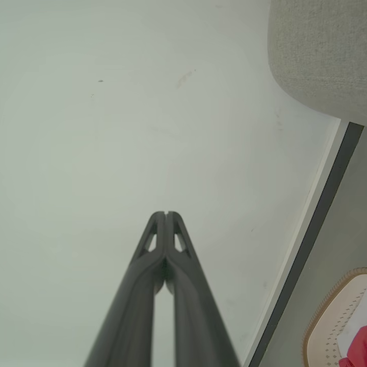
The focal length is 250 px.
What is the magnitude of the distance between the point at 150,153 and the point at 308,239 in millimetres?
496

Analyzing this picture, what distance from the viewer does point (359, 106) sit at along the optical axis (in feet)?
0.819

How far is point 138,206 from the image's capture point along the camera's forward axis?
60.9 centimetres

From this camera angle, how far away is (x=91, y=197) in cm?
58.6

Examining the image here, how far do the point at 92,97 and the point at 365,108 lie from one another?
0.456 metres

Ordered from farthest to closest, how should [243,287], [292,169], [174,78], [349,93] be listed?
1. [243,287]
2. [292,169]
3. [174,78]
4. [349,93]

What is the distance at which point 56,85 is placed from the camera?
0.490 meters

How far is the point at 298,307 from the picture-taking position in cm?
75.1

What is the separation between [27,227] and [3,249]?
106 mm

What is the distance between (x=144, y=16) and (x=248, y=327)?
922 millimetres

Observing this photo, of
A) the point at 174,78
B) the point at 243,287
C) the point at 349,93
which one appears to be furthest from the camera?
the point at 243,287

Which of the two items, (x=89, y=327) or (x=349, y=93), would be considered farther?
(x=89, y=327)

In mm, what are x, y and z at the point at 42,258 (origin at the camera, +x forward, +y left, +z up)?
(635, 386, -204)

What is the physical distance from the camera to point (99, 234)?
626 millimetres

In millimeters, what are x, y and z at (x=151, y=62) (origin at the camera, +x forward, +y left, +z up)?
(496, 65, 236)

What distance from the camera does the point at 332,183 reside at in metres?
0.636

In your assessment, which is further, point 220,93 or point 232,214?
point 232,214

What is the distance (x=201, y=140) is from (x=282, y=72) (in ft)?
0.789

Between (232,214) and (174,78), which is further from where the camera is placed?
(232,214)

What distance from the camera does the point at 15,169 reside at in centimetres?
53.8

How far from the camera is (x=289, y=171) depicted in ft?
2.032

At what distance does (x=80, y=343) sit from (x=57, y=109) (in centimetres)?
75.5

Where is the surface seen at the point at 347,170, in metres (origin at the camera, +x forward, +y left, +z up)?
(0.638, -0.403, 0.032)
